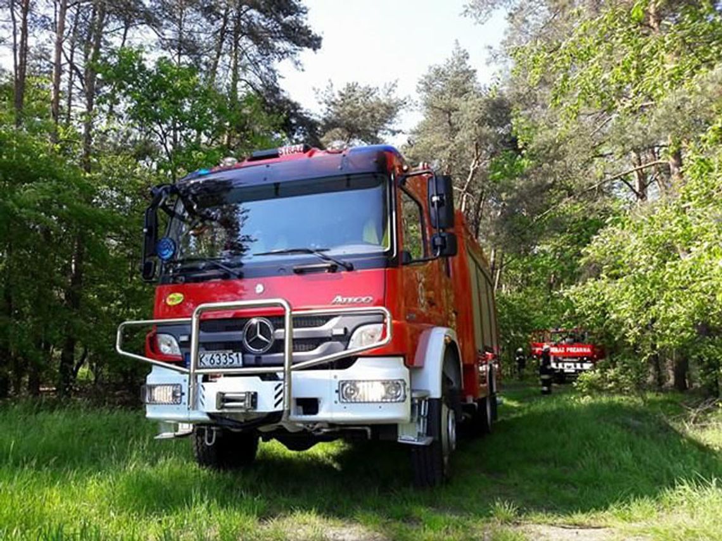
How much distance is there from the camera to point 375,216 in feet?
14.9

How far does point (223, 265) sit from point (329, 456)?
270 centimetres

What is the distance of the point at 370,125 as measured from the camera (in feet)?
76.1

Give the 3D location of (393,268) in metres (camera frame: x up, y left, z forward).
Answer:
(0.01, -0.25, 4.31)

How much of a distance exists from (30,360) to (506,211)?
15244 mm

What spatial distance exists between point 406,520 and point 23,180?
8.12m

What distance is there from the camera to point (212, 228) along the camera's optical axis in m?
5.01

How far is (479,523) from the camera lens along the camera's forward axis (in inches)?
157

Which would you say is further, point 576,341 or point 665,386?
point 576,341

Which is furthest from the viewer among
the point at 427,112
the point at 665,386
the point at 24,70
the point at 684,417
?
the point at 427,112

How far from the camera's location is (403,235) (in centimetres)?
454

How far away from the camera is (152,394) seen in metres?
4.51

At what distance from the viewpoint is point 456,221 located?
683cm

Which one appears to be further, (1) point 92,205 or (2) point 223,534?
(1) point 92,205

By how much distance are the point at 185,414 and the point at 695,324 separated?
31.6 feet

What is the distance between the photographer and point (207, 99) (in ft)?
42.1

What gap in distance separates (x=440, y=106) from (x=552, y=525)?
76.1ft

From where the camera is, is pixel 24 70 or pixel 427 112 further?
pixel 427 112

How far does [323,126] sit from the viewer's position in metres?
22.0

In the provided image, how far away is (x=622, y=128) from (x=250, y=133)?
8.73 meters

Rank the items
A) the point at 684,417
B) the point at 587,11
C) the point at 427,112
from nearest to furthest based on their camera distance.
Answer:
the point at 684,417 < the point at 587,11 < the point at 427,112

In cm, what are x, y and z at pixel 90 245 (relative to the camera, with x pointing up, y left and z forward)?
(43, 468, 989)

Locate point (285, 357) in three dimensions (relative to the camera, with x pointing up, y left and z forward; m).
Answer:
(-0.61, 0.52, 3.98)
